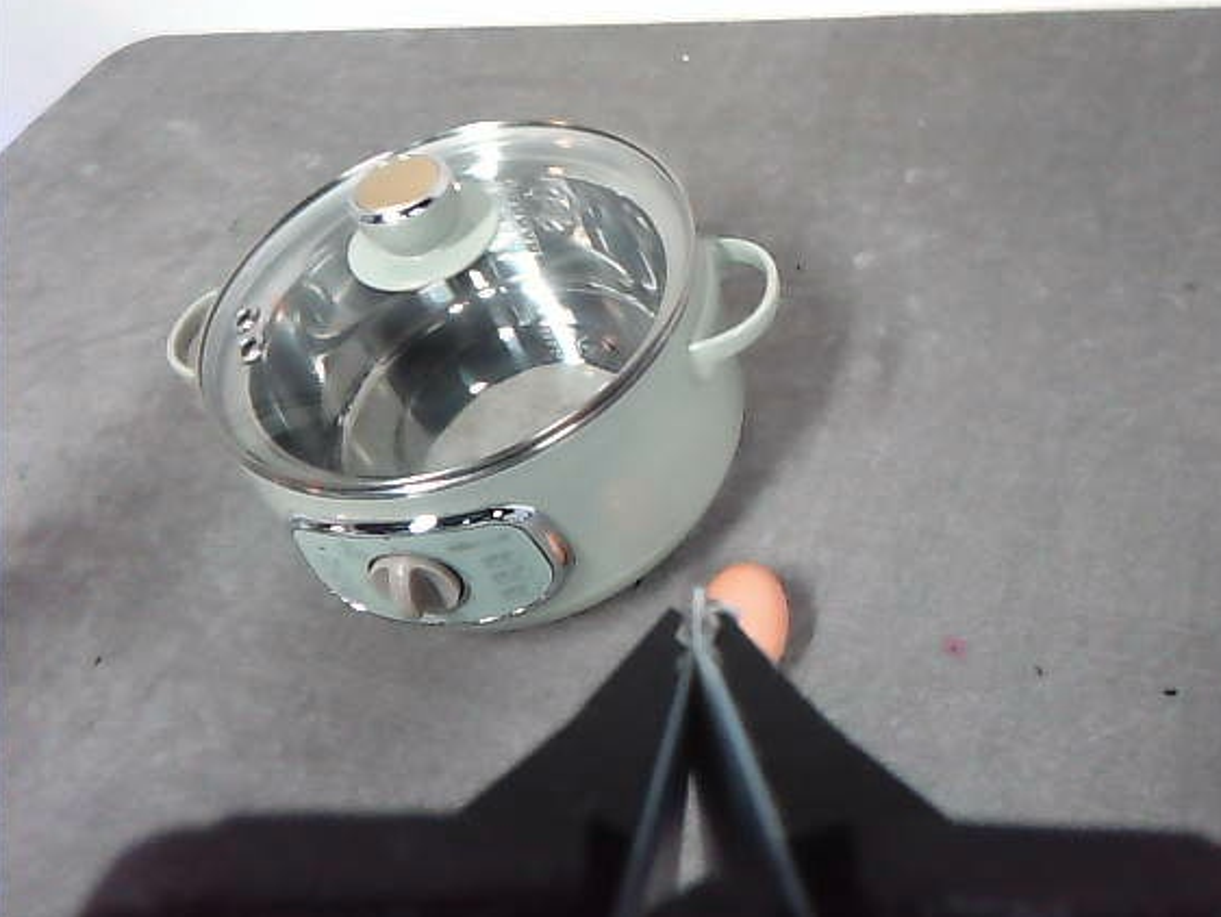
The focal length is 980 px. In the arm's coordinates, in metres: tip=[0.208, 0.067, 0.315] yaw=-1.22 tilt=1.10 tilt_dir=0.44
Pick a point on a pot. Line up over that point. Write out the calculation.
Pot: pixel (624, 479)
Spot straight below the gripper: below the picture
Offset right in the picture: about -0.069 m
Offset up in the picture: about 0.199 m
Picture right, in the arm's axes = (cos(yaw), sin(yaw)) = (cos(-1.22), sin(-1.22)) = (0.344, -0.939)
Picture up, in the arm's axes = (-sin(yaw), cos(yaw)) = (0.939, 0.344)
Move = offset right * picture right + offset up * picture up = -0.069 * (0.344, -0.939) + 0.199 * (0.939, 0.344) = (0.163, 0.133) m
Goal = tip + move = (0.208, 0.067) + (0.163, 0.133) = (0.371, 0.200) m
Length of the move = sqrt(0.163^2 + 0.133^2) = 0.210 m
Lined up before the move (within 0.02 m)? 0.210 >= 0.02, so no
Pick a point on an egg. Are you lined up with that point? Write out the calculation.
Egg: pixel (752, 603)
Spot straight below the gripper: below the picture
Offset right in the picture: about -0.021 m
Offset up in the picture: about 0.165 m
Picture right, in the arm's axes = (cos(yaw), sin(yaw)) = (cos(-1.22), sin(-1.22)) = (0.344, -0.939)
Picture up, in the arm's axes = (-sin(yaw), cos(yaw)) = (0.939, 0.344)
Move = offset right * picture right + offset up * picture up = -0.021 * (0.344, -0.939) + 0.165 * (0.939, 0.344) = (0.148, 0.076) m
Goal = tip + move = (0.208, 0.067) + (0.148, 0.076) = (0.356, 0.143) m
Length of the move = sqrt(0.148^2 + 0.076^2) = 0.166 m
Lined up (within 0.02 m)? 0.166 >= 0.02, so no
